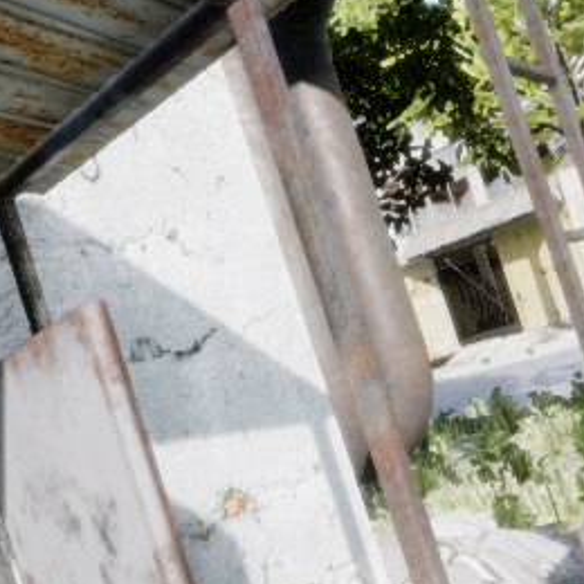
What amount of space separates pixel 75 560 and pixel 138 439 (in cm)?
65

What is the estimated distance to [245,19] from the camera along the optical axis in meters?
1.99

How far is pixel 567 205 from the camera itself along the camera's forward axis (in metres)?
25.2

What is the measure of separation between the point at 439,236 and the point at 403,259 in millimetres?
1566

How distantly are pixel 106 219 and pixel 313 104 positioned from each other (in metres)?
3.09

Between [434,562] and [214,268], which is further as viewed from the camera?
[214,268]

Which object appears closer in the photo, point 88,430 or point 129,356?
point 88,430

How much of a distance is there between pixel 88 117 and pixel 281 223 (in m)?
2.82

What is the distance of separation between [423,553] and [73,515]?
102 cm

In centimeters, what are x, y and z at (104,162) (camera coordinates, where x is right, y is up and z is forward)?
(-91, 61, 349)

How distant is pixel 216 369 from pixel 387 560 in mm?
2240

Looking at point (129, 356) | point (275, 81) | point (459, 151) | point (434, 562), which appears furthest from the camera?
point (459, 151)

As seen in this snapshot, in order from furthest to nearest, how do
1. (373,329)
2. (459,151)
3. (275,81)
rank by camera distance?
(459,151)
(373,329)
(275,81)

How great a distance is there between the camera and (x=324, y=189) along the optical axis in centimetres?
601

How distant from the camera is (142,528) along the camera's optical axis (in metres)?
1.75

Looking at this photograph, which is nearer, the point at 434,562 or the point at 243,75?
the point at 434,562

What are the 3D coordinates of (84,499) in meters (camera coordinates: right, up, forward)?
(-0.59, -0.60, 1.99)

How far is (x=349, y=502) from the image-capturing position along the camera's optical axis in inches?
159

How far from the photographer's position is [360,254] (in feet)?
19.4

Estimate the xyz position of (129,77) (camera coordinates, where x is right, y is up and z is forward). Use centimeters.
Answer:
(-51, 66, 230)

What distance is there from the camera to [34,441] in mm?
2195

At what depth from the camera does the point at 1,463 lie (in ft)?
8.16

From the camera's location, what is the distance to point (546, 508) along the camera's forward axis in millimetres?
6053
